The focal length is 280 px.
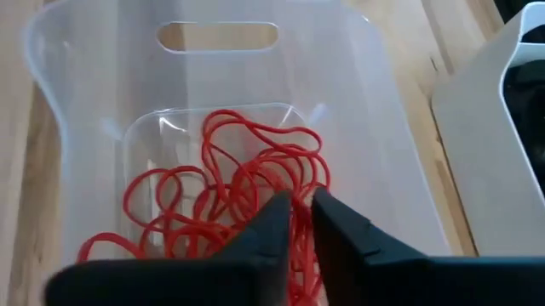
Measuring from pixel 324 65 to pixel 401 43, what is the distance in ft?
0.271

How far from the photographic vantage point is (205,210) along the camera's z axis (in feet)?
0.510

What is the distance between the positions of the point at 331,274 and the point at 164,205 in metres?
0.112

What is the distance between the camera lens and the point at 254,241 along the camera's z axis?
0.207ft

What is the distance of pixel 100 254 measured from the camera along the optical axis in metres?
0.144

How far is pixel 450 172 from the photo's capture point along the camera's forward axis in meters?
0.212

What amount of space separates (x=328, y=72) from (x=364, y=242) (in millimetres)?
174

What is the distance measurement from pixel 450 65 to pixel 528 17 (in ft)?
0.275

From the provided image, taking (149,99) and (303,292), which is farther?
(149,99)

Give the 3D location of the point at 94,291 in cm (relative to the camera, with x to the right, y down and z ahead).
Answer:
(-2.3, 1.7, 3.5)

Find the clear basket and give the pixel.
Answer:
[94, 127]

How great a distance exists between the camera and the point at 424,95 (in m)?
0.230

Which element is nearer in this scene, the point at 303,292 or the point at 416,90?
the point at 303,292

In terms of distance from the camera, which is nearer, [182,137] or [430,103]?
[182,137]

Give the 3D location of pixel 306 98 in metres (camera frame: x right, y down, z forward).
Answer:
(0.021, -0.041, 0.203)

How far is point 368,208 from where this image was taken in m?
0.187

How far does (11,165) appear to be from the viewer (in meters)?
0.148

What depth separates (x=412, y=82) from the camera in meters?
0.232
